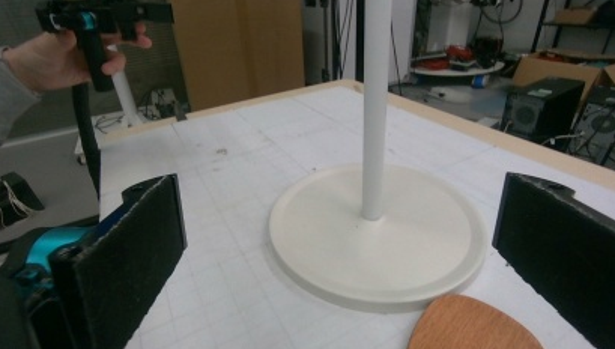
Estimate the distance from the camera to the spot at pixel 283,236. 0.31 m
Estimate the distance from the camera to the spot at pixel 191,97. 1.91 m
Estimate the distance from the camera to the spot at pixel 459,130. 0.52 m
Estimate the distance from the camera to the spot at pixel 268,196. 0.39 m
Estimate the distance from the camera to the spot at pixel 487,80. 2.81 m
